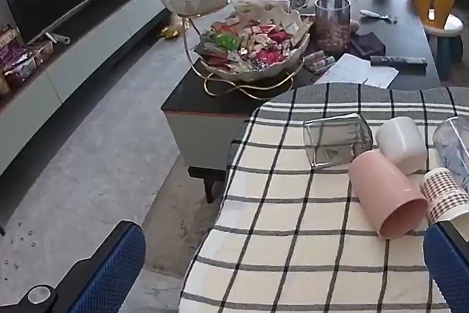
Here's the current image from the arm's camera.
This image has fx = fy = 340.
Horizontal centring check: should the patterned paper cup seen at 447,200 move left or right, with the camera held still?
Left
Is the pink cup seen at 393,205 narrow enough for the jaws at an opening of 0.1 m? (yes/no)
Yes
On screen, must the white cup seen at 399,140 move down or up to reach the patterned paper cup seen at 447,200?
Down
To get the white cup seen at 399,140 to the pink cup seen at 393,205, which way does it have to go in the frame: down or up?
Down
